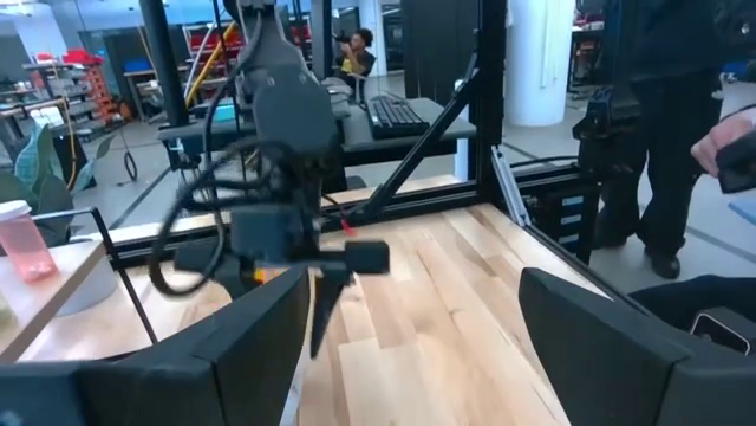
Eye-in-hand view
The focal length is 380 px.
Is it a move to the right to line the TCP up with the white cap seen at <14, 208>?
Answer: no
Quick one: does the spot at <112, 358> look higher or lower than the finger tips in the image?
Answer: Lower.
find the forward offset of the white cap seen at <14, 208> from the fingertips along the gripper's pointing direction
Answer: Roughly 0.177 meters.
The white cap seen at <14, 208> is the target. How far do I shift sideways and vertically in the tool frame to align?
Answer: 0.292 meters left and 0.038 meters down.
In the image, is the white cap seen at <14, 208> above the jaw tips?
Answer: Yes.
